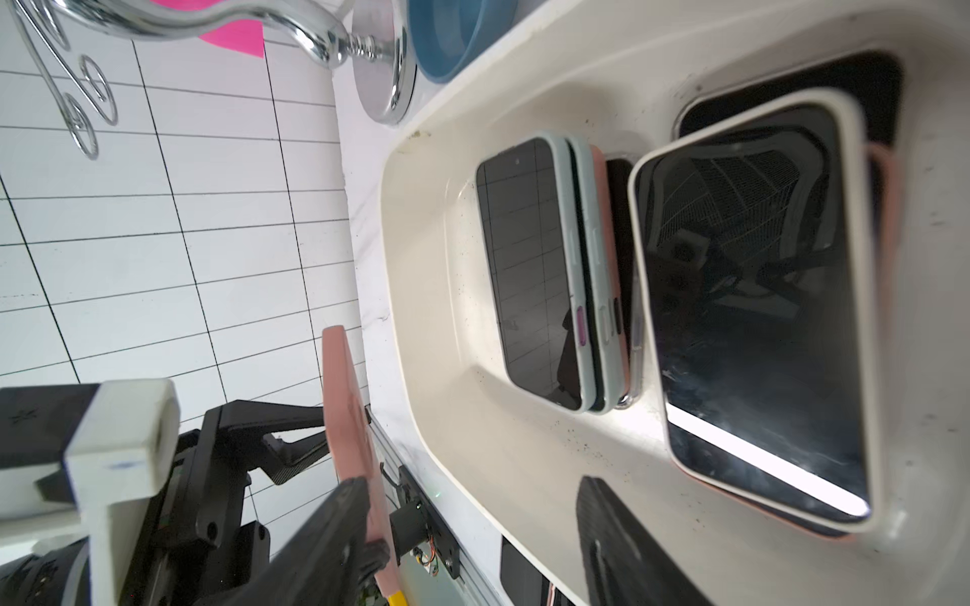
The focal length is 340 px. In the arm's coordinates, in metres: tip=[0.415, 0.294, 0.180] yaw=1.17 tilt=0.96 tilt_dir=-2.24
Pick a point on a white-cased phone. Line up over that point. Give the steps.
White-cased phone: pixel (750, 314)
Going straight down, the gripper lands at: (680, 378)
Error right in the image ≈ 0.023 m
Error up in the image ≈ 0.036 m
Image right, in the arm's axes = (cos(yaw), sin(yaw)) = (cos(1.17), sin(1.17)) = (0.390, 0.921)
Image up, in the arm's axes = (-sin(yaw), cos(yaw)) = (-0.921, 0.390)
Move = error right × image right + error up × image up = 0.023 × (0.390, 0.921) + 0.036 × (-0.921, 0.390) = (-0.024, 0.035) m
Goal = tip + move = (0.415, 0.294) + (-0.024, 0.035) = (0.391, 0.329) m
Length of the move = √((-0.024)² + 0.035²) = 0.042 m
Already lined up (within 0.02 m)? 0.042 ≥ 0.02, so no
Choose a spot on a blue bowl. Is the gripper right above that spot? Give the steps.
Blue bowl: pixel (456, 37)
Going straight down, the gripper lands at: (680, 378)
Error right in the image ≈ -0.225 m
Error up in the image ≈ 0.213 m
Image right, in the arm's axes = (cos(yaw), sin(yaw)) = (cos(1.17), sin(1.17)) = (0.390, 0.921)
Image up, in the arm's axes = (-sin(yaw), cos(yaw)) = (-0.921, 0.390)
Move = error right × image right + error up × image up = -0.225 × (0.390, 0.921) + 0.213 × (-0.921, 0.390) = (-0.284, -0.124) m
Goal = tip + move = (0.415, 0.294) + (-0.284, -0.124) = (0.131, 0.170) m
Length of the move = √((-0.284)² + (-0.124)²) = 0.310 m
Lined up (within 0.02 m)? 0.310 ≥ 0.02, so no
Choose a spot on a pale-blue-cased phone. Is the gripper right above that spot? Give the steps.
Pale-blue-cased phone: pixel (530, 272)
Going straight down, the gripper lands at: (680, 378)
Error right in the image ≈ -0.085 m
Error up in the image ≈ 0.039 m
Image right, in the arm's axes = (cos(yaw), sin(yaw)) = (cos(1.17), sin(1.17)) = (0.390, 0.921)
Image up, in the arm's axes = (-sin(yaw), cos(yaw)) = (-0.921, 0.390)
Move = error right × image right + error up × image up = -0.085 × (0.390, 0.921) + 0.039 × (-0.921, 0.390) = (-0.069, -0.063) m
Goal = tip + move = (0.415, 0.294) + (-0.069, -0.063) = (0.346, 0.231) m
Length of the move = √((-0.069)² + (-0.063)²) = 0.093 m
Lined up (within 0.02 m)? 0.093 ≥ 0.02, so no
